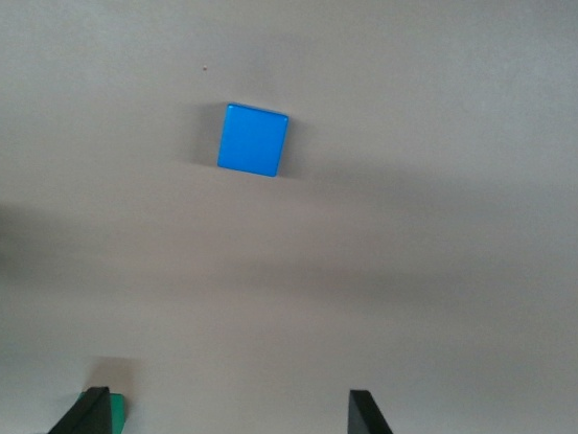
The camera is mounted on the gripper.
end effector line-up move for the blue block located at (254,133) ... right by 0.7 cm, up by 13.5 cm
the blue block located at (254,133) observed depth ... 32.2 cm
